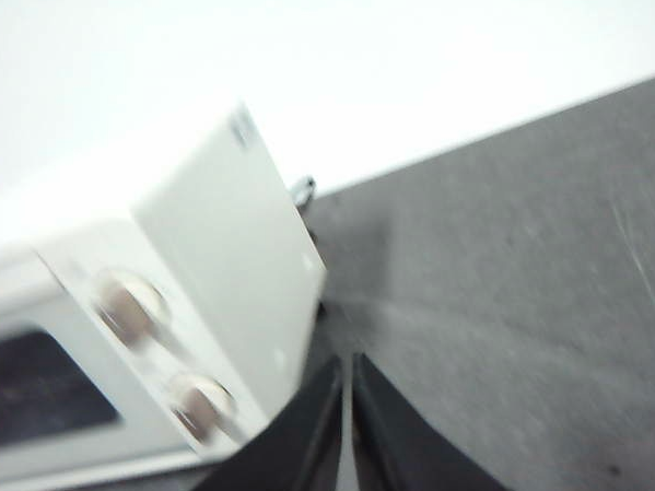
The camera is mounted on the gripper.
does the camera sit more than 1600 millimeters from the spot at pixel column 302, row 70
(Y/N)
N
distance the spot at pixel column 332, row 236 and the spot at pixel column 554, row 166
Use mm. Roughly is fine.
Roughly 271 millimeters
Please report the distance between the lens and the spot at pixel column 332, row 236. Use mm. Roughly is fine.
Roughly 623 millimeters
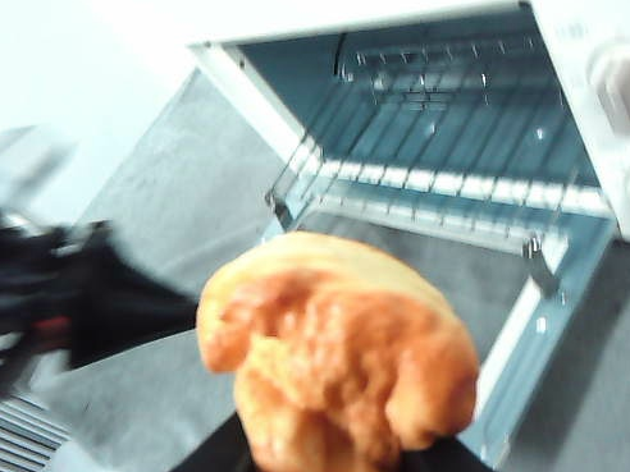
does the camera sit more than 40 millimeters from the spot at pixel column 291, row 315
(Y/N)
Y
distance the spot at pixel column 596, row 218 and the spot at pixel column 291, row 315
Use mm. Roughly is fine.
Roughly 309 millimeters
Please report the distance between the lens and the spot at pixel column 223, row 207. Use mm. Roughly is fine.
Roughly 678 millimeters
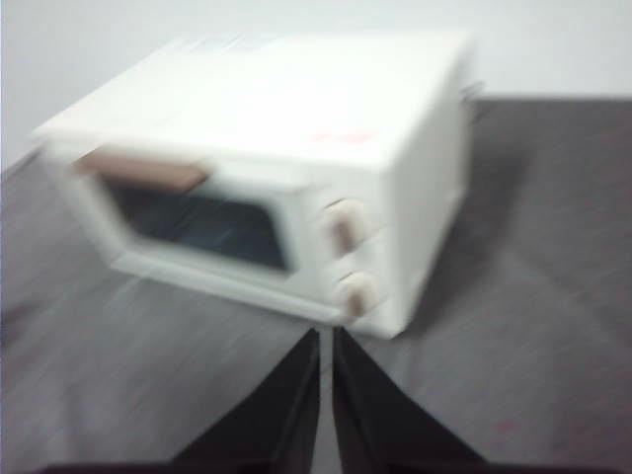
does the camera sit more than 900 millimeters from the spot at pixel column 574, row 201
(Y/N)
N
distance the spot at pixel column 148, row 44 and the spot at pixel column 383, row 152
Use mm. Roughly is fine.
Roughly 724 millimeters
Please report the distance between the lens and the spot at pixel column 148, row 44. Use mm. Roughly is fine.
Roughly 832 millimeters
